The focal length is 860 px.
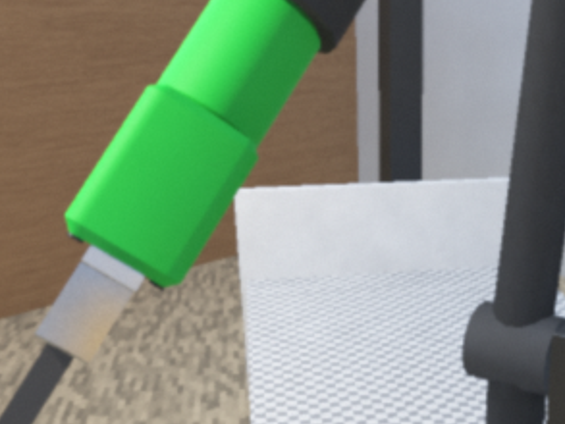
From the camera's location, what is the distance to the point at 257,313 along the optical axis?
1389mm

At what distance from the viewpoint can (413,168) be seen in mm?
1707

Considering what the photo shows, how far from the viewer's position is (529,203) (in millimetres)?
710

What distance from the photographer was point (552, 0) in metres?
0.69

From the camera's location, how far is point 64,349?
0.31m

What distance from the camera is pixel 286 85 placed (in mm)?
345

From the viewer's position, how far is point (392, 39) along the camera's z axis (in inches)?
64.70
